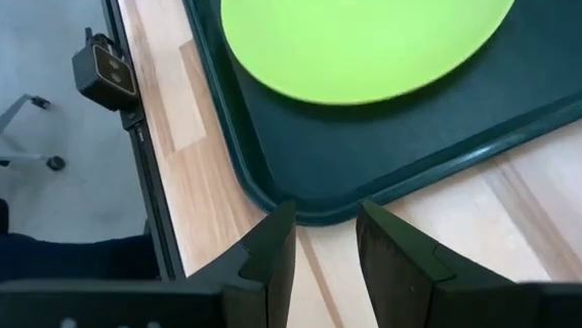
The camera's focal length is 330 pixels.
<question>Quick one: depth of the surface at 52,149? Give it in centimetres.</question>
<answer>I'd estimate 160.5 centimetres.</answer>
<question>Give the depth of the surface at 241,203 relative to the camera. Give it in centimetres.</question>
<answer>The depth is 27.3 centimetres.</answer>
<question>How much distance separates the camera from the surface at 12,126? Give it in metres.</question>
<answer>Maybe 1.752 metres.</answer>
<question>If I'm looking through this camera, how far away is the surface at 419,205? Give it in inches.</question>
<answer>The camera is 9.1 inches from the surface at 419,205.</answer>
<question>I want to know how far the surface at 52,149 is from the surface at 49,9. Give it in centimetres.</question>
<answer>That's roughly 96.4 centimetres.</answer>
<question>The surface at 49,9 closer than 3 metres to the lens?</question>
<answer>Yes</answer>
